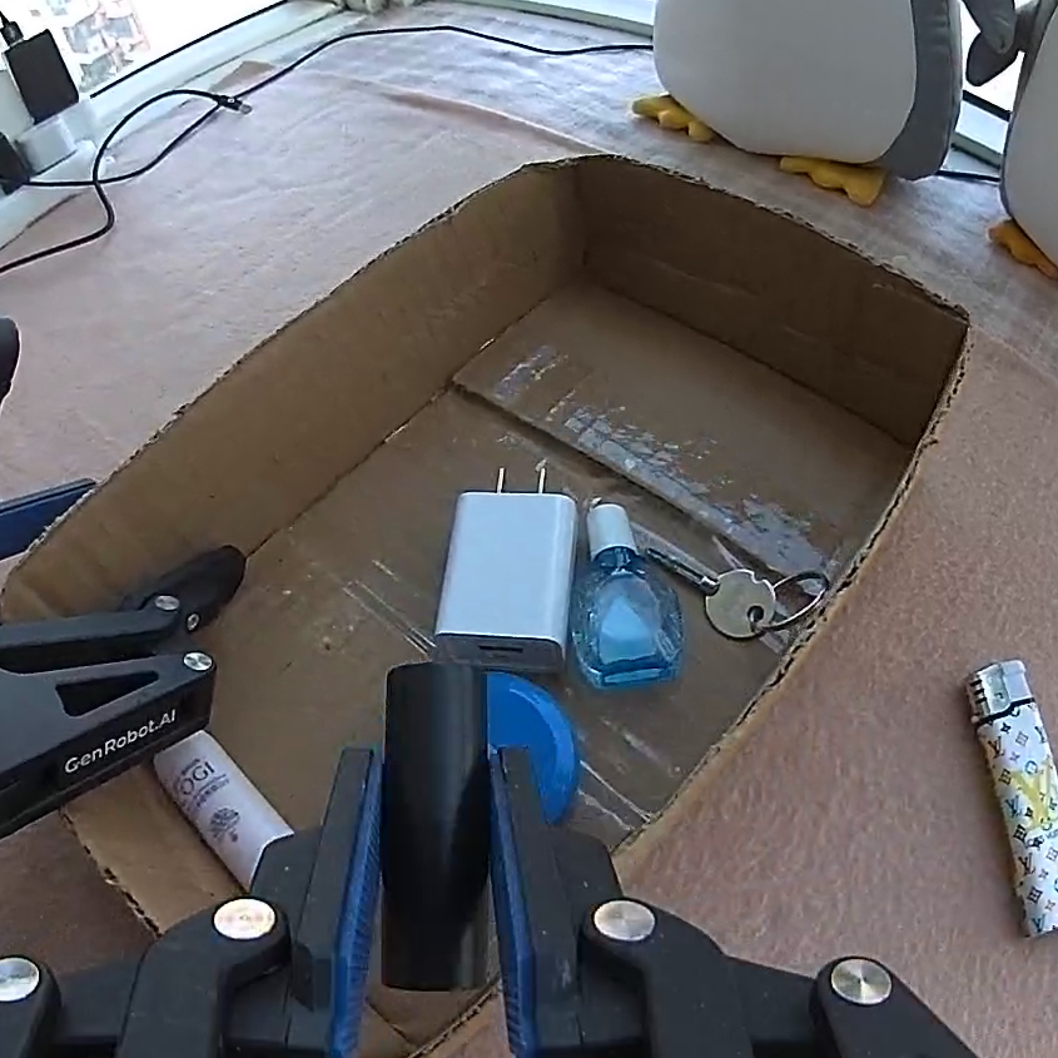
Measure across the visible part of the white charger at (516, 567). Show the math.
Physical size: about 3.4 cm
Edges: (446, 561), (572, 572)
Apparent size = sqrt((572 - 446)^2 + (572 - 561)^2) = 126 px
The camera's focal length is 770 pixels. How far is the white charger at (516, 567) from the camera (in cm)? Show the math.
Distance from the camera = focal length * physical size / apparent size = 770 * 3.4 / 126 = 20.8 cm
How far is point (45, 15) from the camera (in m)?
0.430
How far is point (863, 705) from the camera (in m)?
0.194
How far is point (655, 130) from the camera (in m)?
0.372
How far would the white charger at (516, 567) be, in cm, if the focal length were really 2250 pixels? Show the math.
Distance from the camera = focal length * physical size / apparent size = 2250 * 3.4 / 126 = 60.7 cm
